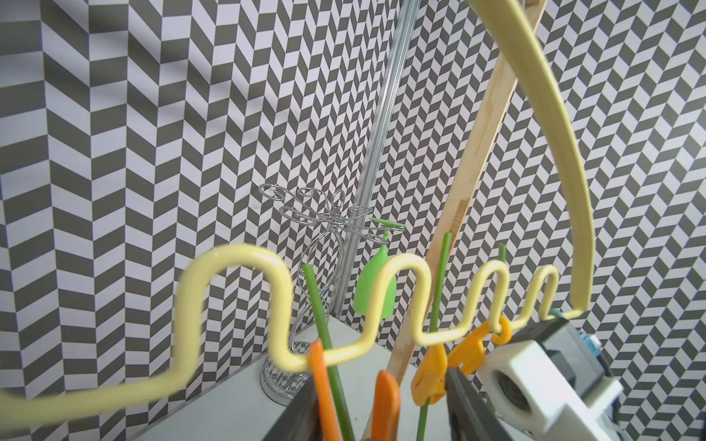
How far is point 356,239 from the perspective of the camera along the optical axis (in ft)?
2.306

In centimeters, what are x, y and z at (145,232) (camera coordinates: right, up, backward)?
(-26.3, 0.5, -28.3)

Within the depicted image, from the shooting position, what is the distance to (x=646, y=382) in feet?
1.637

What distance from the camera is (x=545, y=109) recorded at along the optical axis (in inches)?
3.00

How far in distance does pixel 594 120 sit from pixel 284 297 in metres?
0.641

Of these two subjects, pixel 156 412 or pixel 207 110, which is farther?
pixel 156 412

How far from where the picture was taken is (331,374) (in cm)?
8.2

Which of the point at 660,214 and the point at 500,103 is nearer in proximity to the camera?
the point at 500,103

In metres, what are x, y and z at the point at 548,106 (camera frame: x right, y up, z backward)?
(0.053, 0.037, -0.075)

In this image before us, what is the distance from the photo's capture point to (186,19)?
249 mm

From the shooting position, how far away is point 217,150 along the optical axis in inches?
12.49

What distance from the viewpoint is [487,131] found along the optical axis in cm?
21.9

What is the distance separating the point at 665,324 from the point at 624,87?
0.428 metres

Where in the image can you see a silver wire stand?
(281,381)

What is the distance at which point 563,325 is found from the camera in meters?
0.120

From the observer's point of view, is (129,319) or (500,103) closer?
(500,103)

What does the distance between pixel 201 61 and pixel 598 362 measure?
0.412 m

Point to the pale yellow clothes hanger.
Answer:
(236, 254)

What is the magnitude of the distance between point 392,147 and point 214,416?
1.978 feet
